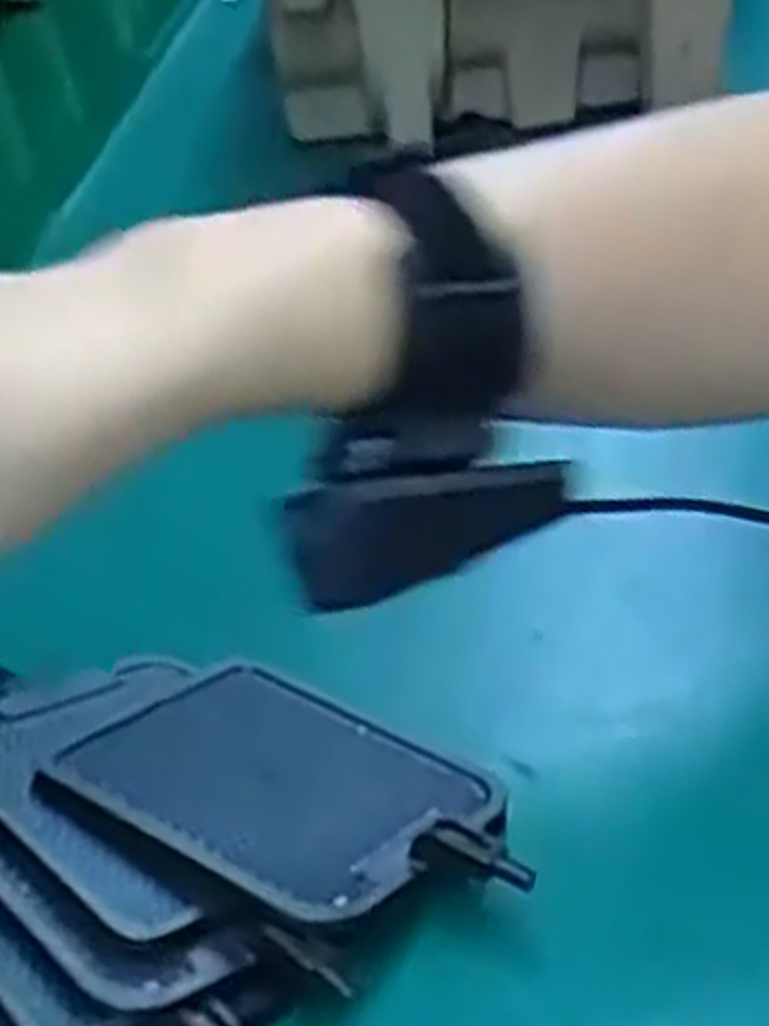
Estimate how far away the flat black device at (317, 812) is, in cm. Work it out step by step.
Edges: (152, 703), (530, 888)
Physical span ≈ 10.5 cm
Span in pixels = √((530 − 152)² + (888 − 703)²) = 421 px
Focal length ≈ 1500 px
Depth = focal length × physical span / span in pixels = 1500 × 10.5 / 421 = 37.4 cm
